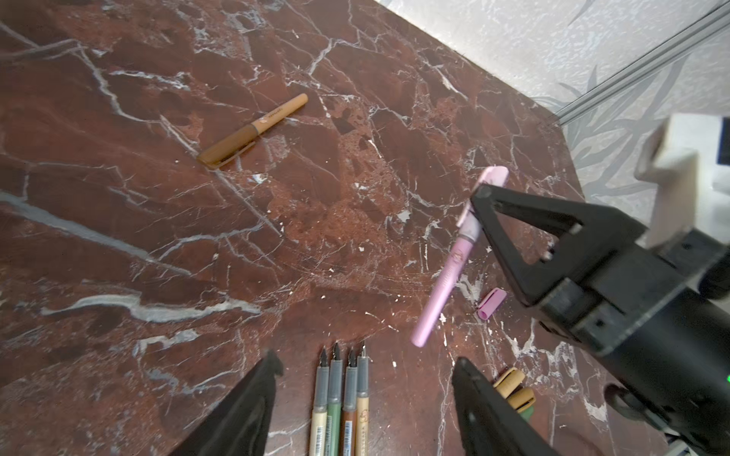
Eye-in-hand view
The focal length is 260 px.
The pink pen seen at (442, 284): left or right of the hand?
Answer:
That's right.
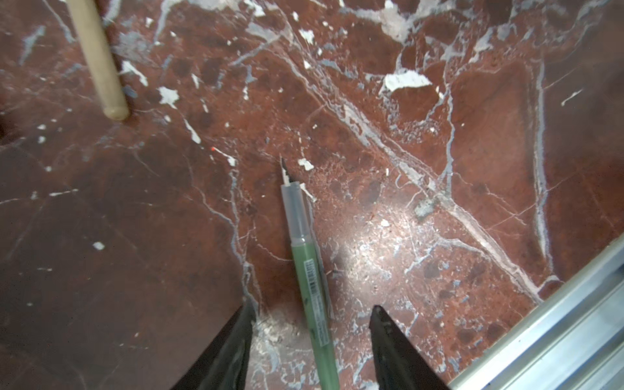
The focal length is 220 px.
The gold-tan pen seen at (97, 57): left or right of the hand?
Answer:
That's left.
